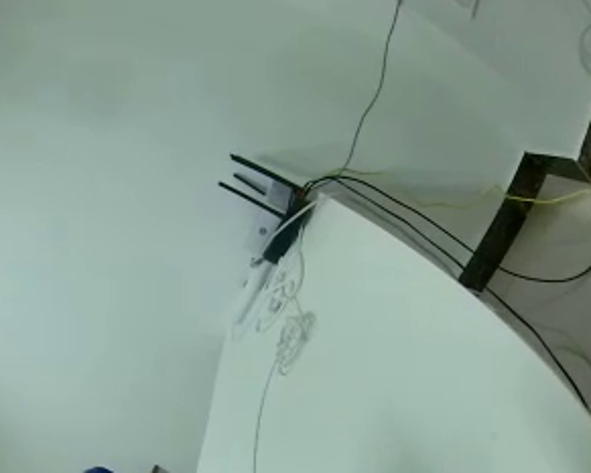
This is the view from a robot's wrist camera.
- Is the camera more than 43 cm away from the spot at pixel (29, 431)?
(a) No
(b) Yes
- b
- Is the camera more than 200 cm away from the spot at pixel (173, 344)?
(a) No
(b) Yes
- a
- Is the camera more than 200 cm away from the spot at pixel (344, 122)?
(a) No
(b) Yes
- a
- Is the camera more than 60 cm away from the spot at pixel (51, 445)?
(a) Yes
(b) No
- a
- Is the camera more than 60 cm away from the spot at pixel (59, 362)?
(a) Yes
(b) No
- a
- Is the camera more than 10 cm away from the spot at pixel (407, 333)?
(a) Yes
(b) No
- a
